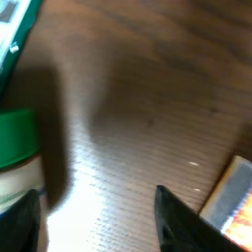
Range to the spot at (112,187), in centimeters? ~15.1 centimeters
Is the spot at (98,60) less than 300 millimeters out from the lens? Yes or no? yes
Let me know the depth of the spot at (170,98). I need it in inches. ~5.7 inches
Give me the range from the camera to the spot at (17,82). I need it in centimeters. ~13.7 centimeters
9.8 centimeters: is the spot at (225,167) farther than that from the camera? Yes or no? yes
